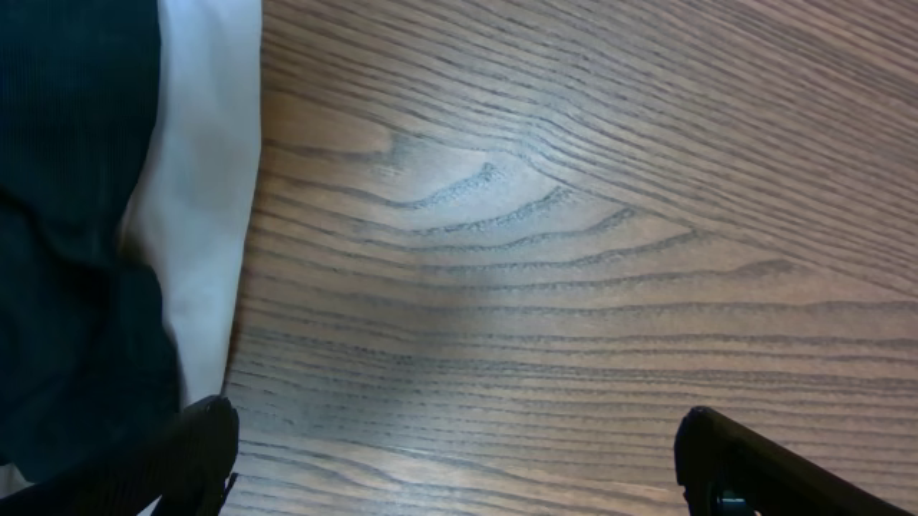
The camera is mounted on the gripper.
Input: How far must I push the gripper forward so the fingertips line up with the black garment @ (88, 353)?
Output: 0.036 metres
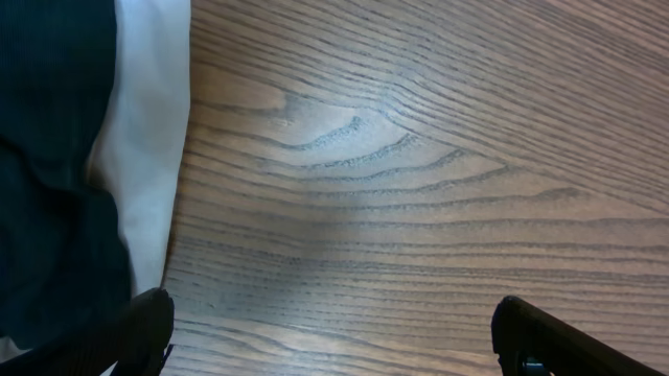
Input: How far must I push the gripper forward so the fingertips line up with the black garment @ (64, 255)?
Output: 0.036 metres
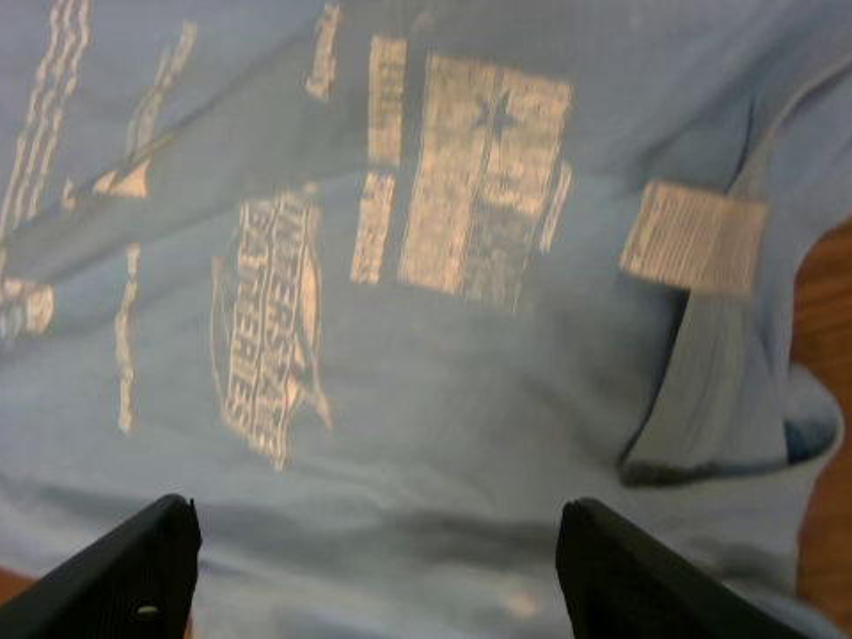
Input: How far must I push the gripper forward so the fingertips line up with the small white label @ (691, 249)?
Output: 0.117 metres
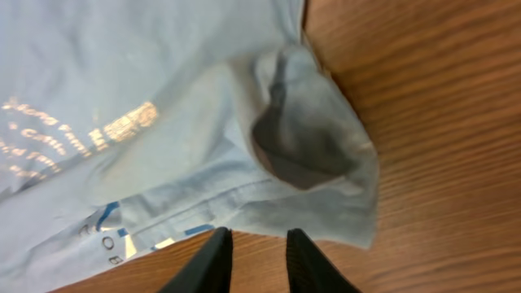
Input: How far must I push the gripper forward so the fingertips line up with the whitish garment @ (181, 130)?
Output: 0.091 metres
